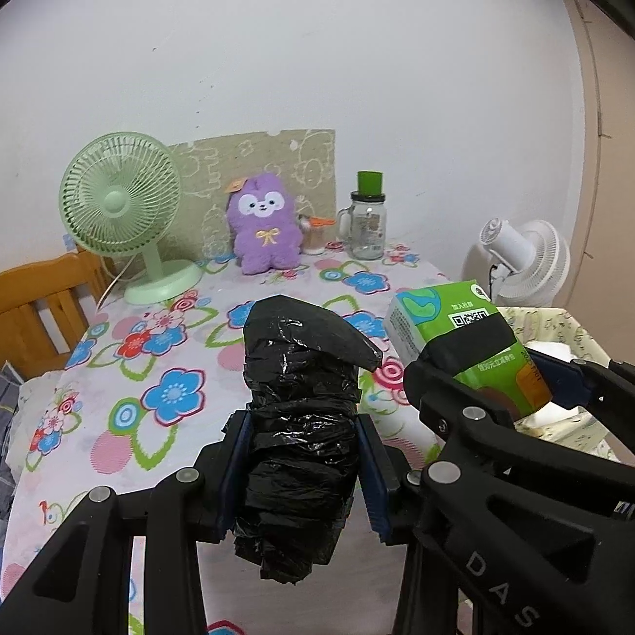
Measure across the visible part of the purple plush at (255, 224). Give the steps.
Actual size ≈ 13.1 cm
Edges: (232, 229), (295, 217)
Size in the image = √((295 − 232)² + (229 − 217)²) = 64 px
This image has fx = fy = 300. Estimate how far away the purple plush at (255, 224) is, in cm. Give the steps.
Distance from the camera = focal length × actual size ÷ size in the image = 300 × 13.1 ÷ 64 = 61.4 cm
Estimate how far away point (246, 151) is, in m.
0.568
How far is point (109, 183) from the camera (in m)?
0.347
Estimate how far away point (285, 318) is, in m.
0.108
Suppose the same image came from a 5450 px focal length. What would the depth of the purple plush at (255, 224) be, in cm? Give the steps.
Distance from the camera = focal length × actual size ÷ size in the image = 5450 × 13.1 ÷ 64 = 1115.5 cm
